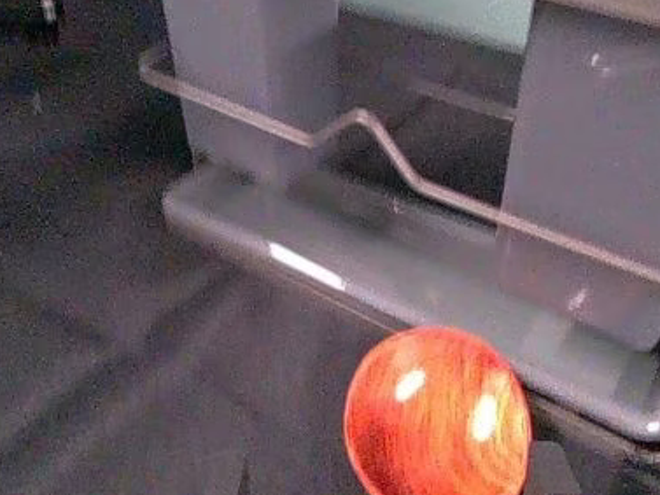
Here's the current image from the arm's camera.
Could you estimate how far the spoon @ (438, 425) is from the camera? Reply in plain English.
Measured from the camera, the spoon @ (438, 425) is 224 millimetres away.
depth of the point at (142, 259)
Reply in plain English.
The point at (142, 259) is at a depth of 321 millimetres.
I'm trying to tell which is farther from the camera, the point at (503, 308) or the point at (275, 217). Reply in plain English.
Between the point at (503, 308) and the point at (275, 217), the one lying at greater depth is the point at (275, 217).
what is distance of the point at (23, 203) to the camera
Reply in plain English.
The z-distance from the camera to the point at (23, 203) is 354 millimetres.
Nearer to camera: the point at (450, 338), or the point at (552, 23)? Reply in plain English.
Out of the point at (450, 338) and the point at (552, 23), closest to the camera is the point at (552, 23).
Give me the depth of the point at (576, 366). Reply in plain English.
From the viewpoint of this photo, the point at (576, 366) is 250 millimetres away.
